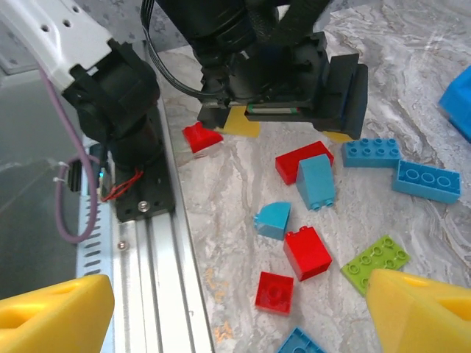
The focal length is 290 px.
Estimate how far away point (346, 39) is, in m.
0.522
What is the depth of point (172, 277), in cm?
30.2
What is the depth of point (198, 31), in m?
0.160
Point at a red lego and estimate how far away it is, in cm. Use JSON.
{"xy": [310, 259], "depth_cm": 27.1}
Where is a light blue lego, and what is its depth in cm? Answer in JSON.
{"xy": [421, 180], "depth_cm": 32.0}
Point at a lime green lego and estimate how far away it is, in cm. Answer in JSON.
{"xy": [385, 254], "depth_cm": 28.7}
